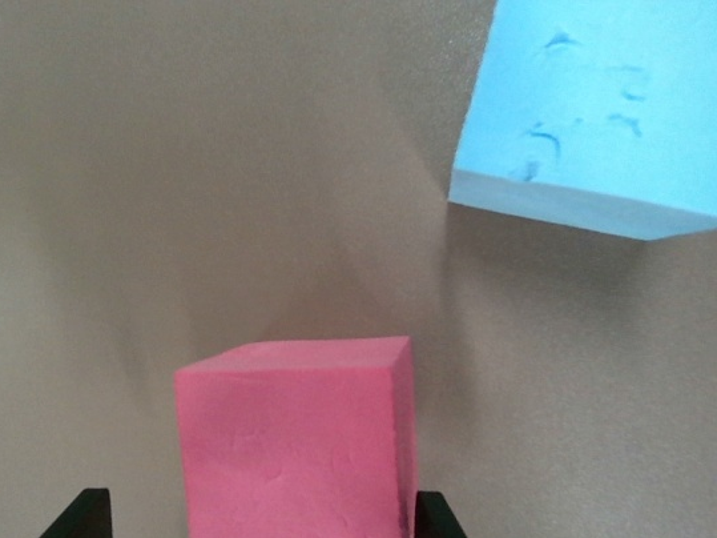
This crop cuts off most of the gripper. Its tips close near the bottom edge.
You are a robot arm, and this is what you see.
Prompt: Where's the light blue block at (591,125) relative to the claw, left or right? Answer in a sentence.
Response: To center on the light blue block at (591,125), the arm must translate right.

